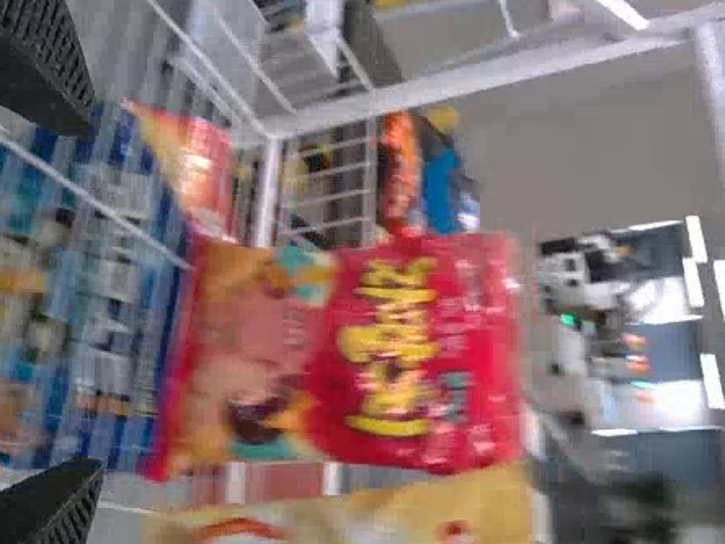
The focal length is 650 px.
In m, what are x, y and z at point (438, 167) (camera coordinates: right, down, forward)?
(0.195, -0.268, 1.664)

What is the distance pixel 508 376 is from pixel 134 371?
9.80 inches

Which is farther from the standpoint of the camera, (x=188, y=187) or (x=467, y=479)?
(x=188, y=187)

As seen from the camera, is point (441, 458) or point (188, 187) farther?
point (188, 187)

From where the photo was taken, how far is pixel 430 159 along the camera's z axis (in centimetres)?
172.2

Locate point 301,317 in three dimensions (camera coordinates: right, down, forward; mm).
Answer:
(-37, 28, 392)

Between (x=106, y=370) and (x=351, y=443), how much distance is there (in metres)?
0.179

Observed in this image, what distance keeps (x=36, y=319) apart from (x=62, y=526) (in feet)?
1.081

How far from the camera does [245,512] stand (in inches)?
13.73

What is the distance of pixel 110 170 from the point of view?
0.455 metres

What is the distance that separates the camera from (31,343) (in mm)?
420

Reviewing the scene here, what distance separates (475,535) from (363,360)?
0.376ft

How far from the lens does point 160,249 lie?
1.492ft

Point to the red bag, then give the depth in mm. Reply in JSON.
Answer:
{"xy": [382, 350], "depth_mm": 378}

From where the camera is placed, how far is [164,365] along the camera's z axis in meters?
0.451

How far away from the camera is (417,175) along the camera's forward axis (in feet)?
4.689

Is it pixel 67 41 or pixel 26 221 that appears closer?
pixel 67 41

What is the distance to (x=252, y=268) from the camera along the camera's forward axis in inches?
16.35
